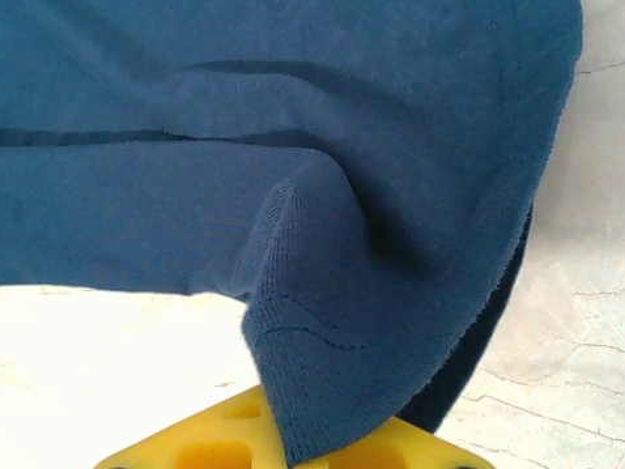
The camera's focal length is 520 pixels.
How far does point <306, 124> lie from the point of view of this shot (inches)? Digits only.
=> 8.0
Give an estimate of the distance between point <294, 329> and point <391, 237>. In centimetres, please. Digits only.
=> 10.3
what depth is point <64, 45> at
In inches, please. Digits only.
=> 10.5
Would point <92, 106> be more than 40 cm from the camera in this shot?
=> No.
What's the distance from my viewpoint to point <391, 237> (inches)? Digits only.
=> 7.4
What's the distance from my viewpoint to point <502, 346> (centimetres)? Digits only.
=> 17.8
